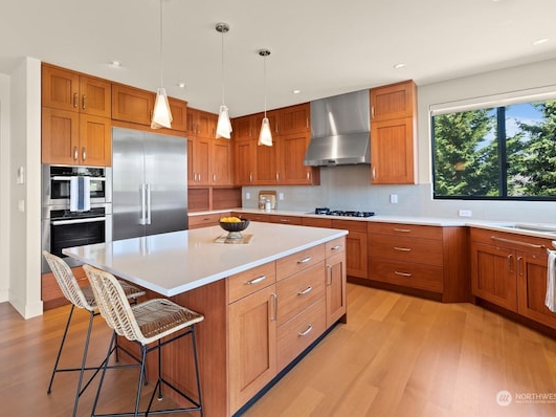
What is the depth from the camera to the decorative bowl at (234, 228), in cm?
219.1
